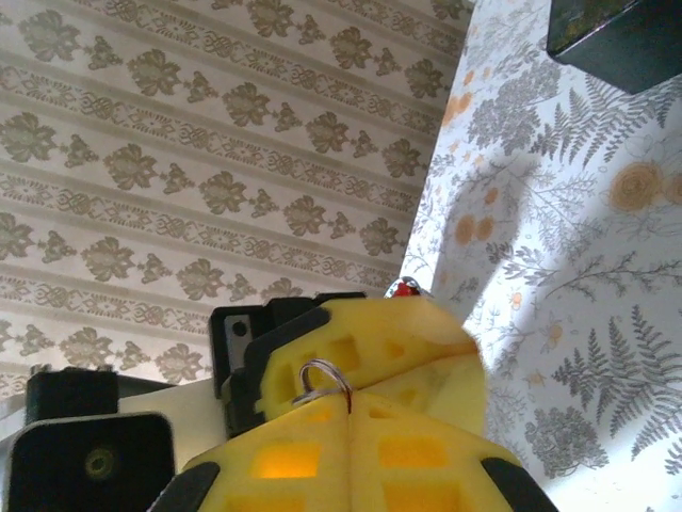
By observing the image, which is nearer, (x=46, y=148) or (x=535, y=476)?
(x=535, y=476)

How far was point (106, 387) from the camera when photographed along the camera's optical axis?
12.6cm

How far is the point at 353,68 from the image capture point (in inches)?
26.88

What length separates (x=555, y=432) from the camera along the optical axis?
0.328 m

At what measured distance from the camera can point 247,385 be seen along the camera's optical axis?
0.433ft

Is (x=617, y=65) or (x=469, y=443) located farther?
(x=617, y=65)

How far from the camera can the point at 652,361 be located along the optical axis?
0.273 metres

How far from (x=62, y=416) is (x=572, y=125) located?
0.436 meters

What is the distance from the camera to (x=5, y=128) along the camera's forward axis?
22.09 inches

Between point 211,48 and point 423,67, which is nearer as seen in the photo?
point 211,48

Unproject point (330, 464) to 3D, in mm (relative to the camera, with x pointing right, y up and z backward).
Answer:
(-2, -32, -63)

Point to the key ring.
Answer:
[320,382]

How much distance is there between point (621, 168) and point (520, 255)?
119 millimetres

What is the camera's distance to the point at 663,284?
0.278 m

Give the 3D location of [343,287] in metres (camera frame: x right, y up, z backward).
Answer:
(-0.001, -0.055, -0.725)

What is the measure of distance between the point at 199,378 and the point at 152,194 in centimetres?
30.1

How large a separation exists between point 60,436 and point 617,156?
0.395 metres

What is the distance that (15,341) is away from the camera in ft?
1.957
